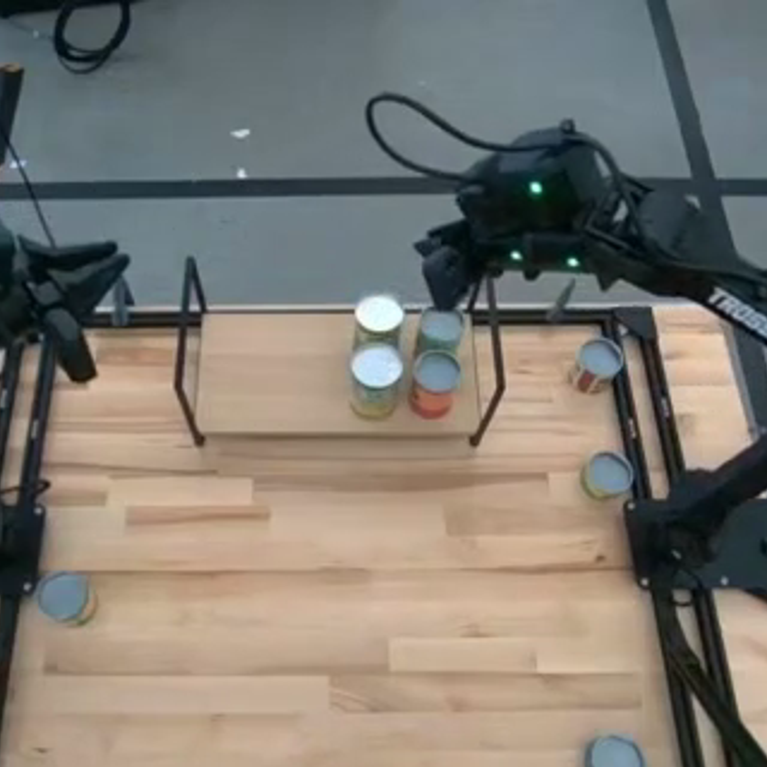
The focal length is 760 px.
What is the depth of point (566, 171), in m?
0.620
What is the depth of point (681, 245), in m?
0.620
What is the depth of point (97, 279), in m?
0.625
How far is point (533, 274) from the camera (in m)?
0.726
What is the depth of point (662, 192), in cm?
63.6
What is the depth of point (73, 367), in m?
0.574
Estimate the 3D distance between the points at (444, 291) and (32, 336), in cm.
36.8
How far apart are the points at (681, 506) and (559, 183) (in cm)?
46.3
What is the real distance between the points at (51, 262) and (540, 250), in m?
0.428
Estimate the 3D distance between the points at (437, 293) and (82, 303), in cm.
32.2
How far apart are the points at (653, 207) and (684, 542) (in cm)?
46.9
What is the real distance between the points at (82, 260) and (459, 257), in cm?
33.9
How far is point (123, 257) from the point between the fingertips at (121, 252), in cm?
1.5
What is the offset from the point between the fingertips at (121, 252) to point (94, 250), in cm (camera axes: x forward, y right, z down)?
-0.6, -2.1, -0.1
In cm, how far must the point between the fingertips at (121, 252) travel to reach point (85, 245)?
3.0
